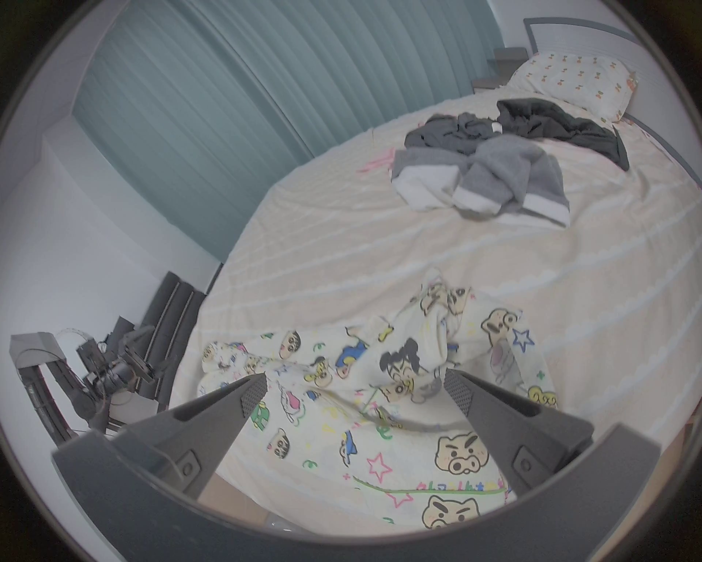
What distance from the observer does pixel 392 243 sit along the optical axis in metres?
0.32

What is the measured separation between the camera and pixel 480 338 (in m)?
0.17

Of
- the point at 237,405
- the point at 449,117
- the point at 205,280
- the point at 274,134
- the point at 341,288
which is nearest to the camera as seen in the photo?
the point at 237,405

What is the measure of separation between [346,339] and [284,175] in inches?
61.34

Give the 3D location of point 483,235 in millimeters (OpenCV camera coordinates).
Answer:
(194, -68, 237)

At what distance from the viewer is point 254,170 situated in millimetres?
1318

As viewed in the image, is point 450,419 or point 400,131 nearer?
point 450,419

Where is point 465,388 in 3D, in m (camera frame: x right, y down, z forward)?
(0.057, 0.053, 0.078)

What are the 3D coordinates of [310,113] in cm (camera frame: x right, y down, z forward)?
(-27.1, -114.4, 100.8)

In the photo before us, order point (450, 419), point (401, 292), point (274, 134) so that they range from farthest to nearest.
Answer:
point (274, 134) → point (401, 292) → point (450, 419)

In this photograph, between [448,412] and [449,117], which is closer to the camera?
[448,412]

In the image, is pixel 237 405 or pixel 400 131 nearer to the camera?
pixel 237 405

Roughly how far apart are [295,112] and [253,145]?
16.44 inches

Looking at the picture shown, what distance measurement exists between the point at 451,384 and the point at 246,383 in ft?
0.35

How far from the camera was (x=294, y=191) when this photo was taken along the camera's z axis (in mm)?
810

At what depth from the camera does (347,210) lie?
46.1cm

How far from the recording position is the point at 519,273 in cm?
18.5

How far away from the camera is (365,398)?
0.20 m

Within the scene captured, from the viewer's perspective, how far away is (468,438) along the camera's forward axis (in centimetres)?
11.0

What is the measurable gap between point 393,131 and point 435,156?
614 mm

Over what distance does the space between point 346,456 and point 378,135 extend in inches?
42.11

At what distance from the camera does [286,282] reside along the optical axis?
41.6 cm

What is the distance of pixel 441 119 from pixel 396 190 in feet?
0.89
